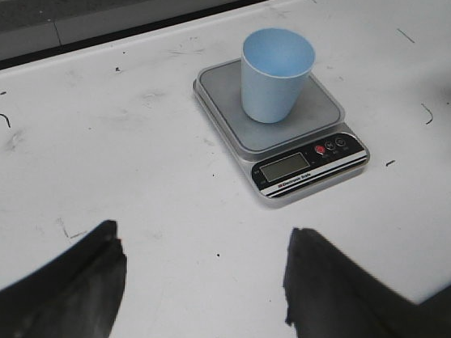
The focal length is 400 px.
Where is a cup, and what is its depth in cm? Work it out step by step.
Pixel: (278, 57)
Opposite edges: (278, 28), (278, 120)
Apparent size = 120 - 28 = 92 px
Physical size ≈ 9.9 cm
Depth = focal length · physical size / apparent size = 400 · 9.9 / 92 = 43.0 cm
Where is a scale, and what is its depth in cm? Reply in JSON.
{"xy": [296, 156], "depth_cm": 44.9}
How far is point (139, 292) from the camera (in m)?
0.374
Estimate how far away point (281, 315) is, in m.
0.368
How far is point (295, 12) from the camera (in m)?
0.651
